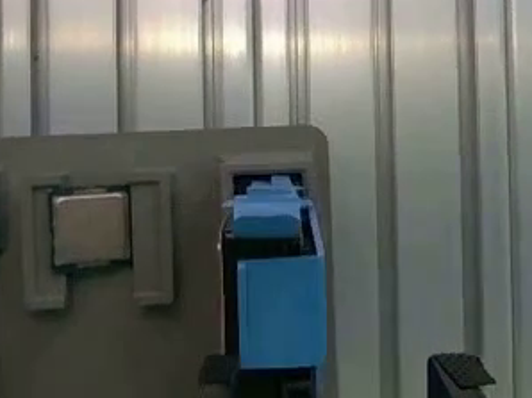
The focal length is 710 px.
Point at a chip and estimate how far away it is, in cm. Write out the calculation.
Position in the image: (93, 231)
Edge pixels: (52, 227), (129, 227)
Size in the image = 129 - 52 = 77 px
Real size ≈ 3.3 cm
Distance = focal length * real size / size in the image = 710 * 3.3 / 77 = 30.4 cm
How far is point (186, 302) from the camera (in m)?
0.317
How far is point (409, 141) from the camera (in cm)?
33.4
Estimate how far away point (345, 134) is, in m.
0.332
